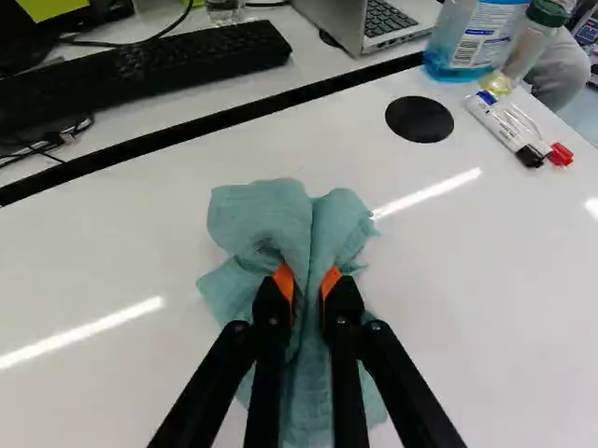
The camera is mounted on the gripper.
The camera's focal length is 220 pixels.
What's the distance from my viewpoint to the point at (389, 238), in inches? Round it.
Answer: Roughly 9 inches.
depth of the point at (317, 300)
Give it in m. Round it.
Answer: Roughly 0.13 metres.
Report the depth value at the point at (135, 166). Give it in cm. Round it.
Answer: Roughly 27 centimetres.
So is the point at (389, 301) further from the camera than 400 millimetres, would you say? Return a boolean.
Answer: False
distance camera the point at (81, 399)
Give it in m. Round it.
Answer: Roughly 0.17 metres.
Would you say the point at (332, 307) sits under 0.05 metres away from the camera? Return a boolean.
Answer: False
